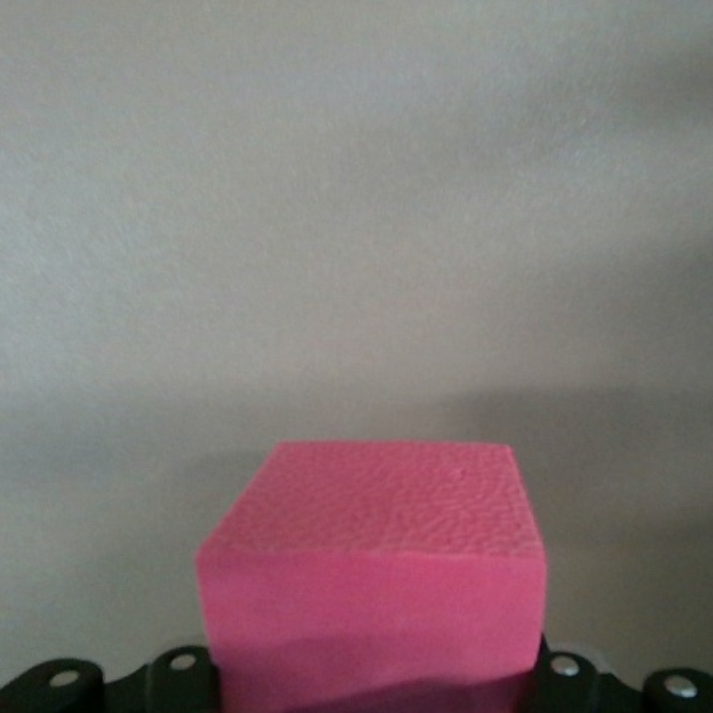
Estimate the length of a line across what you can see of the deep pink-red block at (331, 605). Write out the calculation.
Actual size ≈ 6.0 cm
Edge pixels: (202, 605), (543, 605)
Size in pixels = 543 - 202 = 341 px
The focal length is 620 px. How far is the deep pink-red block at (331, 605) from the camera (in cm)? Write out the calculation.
Distance from the camera = focal length * actual size / size in pixels = 620 * 6.0 / 341 = 10.9 cm
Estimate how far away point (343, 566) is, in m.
0.106
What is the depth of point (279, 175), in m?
0.207
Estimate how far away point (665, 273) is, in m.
0.221
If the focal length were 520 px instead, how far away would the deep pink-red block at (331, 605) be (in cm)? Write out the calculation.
Distance from the camera = focal length * actual size / size in pixels = 520 * 6.0 / 341 = 9.1 cm
